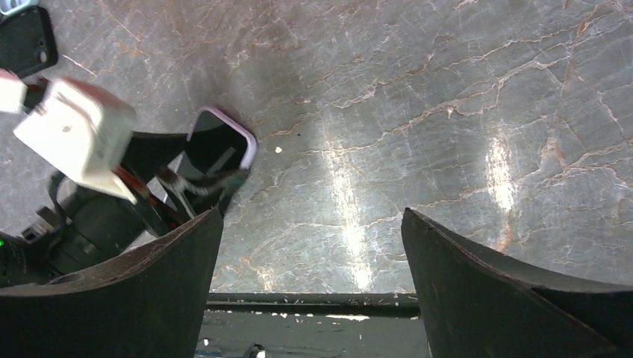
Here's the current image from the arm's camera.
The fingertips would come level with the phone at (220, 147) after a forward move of 15 centimeters.
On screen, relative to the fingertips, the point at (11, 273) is lower.
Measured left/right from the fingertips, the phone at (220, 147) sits 9 centimeters to the left.
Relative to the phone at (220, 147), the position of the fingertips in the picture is lower.
